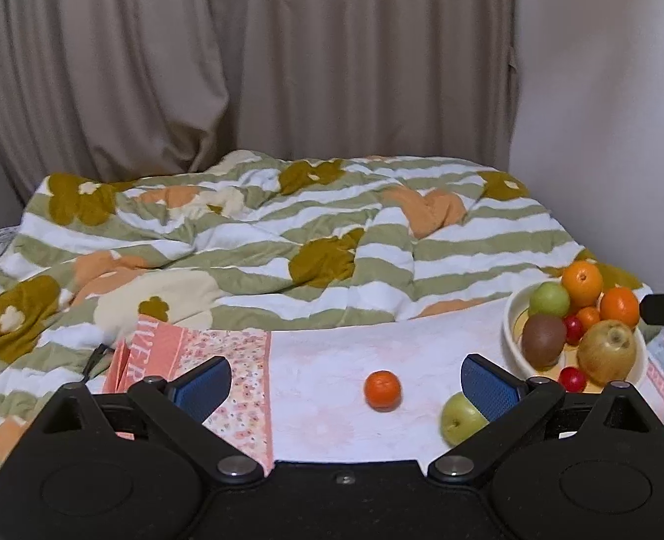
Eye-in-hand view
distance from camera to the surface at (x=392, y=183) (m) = 1.082
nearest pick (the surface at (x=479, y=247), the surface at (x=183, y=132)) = surface at (x=479, y=247)
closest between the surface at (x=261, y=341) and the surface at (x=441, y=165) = surface at (x=261, y=341)
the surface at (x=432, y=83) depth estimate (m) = 1.295
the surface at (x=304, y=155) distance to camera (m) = 1.446
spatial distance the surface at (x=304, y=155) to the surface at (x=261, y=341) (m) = 1.145
